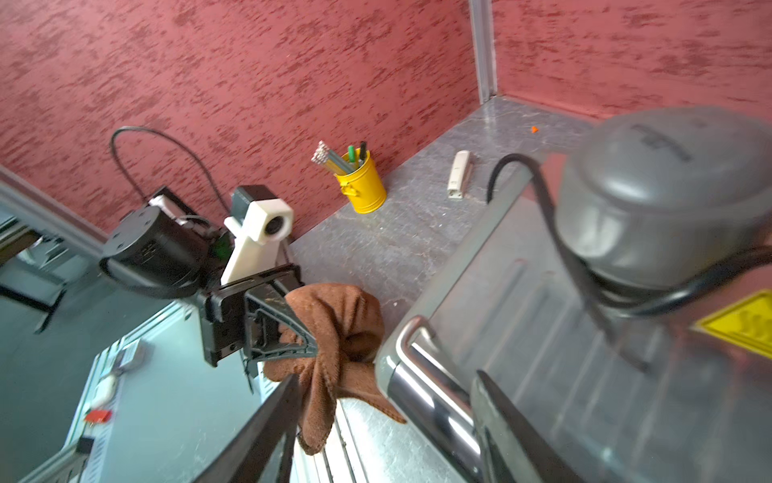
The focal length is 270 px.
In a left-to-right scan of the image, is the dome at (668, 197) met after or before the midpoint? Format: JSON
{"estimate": "after"}

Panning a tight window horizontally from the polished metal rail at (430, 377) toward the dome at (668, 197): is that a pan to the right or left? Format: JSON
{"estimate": "right"}

